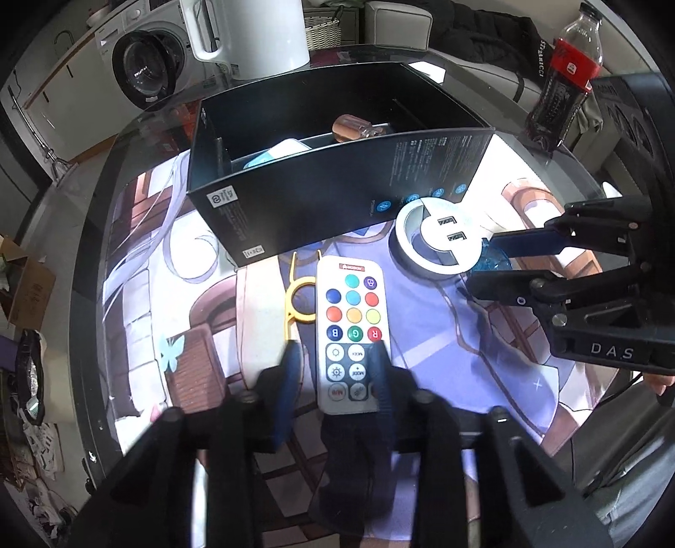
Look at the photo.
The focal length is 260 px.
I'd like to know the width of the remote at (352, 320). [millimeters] I'd estimate 39 millimeters.
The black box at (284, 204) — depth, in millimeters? Roughly 128 millimeters.
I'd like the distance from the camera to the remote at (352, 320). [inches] It's about 5.3 inches away.
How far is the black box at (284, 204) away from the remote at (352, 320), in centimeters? Around 7.0 centimeters.
